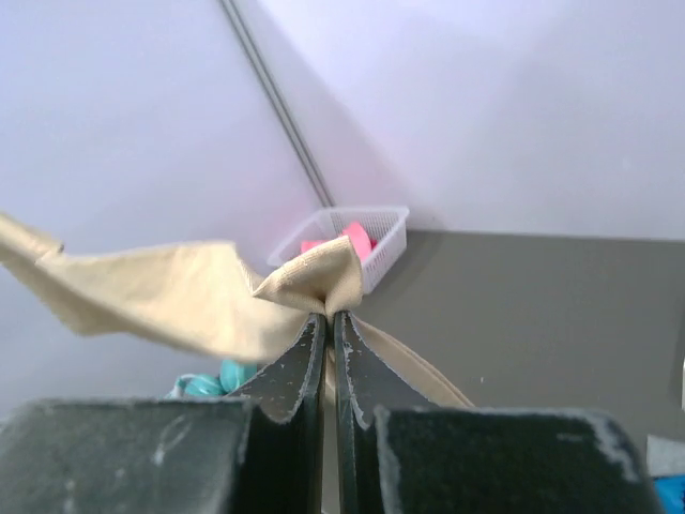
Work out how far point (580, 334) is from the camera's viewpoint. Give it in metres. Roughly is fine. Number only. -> 0.69
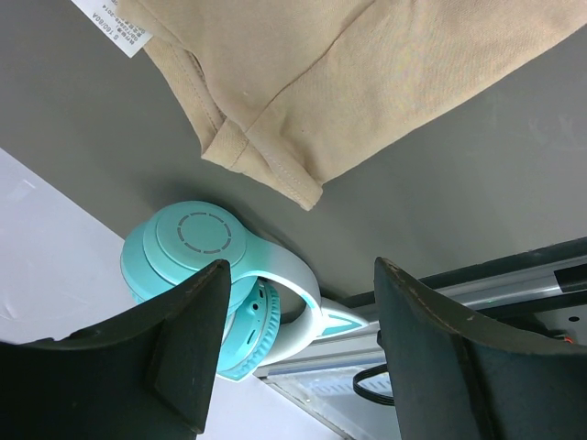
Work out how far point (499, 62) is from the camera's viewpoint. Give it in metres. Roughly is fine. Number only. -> 0.15
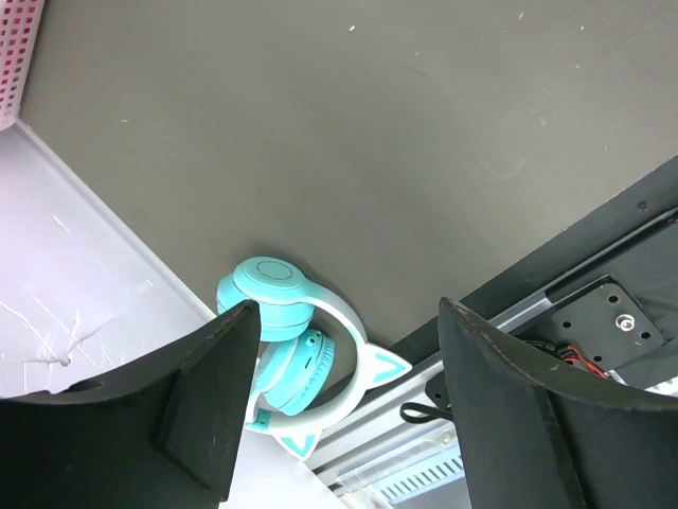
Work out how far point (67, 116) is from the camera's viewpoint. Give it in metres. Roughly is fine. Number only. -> 0.43
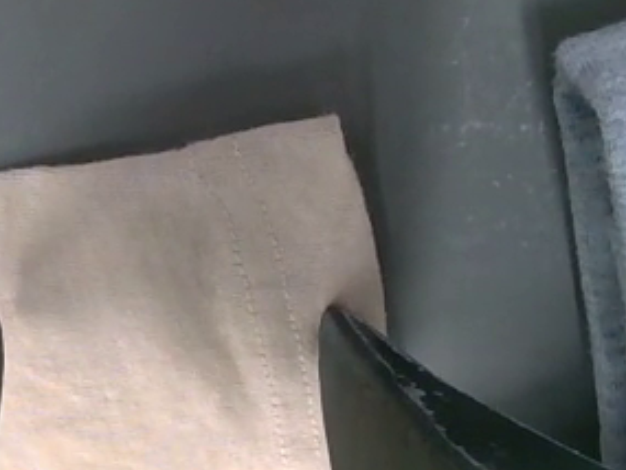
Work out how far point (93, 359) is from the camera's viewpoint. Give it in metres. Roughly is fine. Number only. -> 0.16
